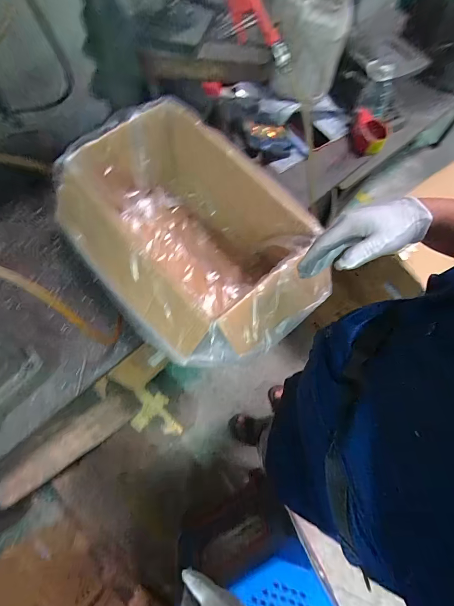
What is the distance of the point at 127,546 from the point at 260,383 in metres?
0.757

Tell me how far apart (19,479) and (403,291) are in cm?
130.3

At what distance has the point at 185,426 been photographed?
119.7 cm

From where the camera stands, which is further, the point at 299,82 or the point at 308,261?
the point at 299,82

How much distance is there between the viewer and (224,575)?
67.8 cm

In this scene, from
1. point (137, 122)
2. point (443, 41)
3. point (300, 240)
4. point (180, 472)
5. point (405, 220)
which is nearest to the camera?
point (405, 220)

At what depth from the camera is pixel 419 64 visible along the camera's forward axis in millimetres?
1066

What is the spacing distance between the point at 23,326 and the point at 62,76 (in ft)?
2.171

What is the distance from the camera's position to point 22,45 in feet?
2.412

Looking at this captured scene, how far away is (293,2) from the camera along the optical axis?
2.588 ft

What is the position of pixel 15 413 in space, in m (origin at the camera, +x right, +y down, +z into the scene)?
(-0.416, 0.217, 0.609)

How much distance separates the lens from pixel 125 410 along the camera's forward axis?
1061 millimetres

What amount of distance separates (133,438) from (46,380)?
1.874ft

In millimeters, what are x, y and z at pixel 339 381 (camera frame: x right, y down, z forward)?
(130, 91, 358)

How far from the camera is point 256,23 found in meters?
0.622

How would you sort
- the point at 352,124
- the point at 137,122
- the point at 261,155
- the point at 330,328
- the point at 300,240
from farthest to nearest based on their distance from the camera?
the point at 352,124
the point at 261,155
the point at 137,122
the point at 300,240
the point at 330,328

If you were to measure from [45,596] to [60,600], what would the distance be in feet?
0.134

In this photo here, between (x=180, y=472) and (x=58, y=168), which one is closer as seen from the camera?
(x=58, y=168)

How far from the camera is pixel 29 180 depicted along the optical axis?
0.785 m

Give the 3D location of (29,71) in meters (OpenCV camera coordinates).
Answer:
(-0.514, -0.604, 0.805)

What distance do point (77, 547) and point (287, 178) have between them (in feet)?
4.455

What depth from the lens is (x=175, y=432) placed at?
1.172 meters

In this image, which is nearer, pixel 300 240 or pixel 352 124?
pixel 300 240
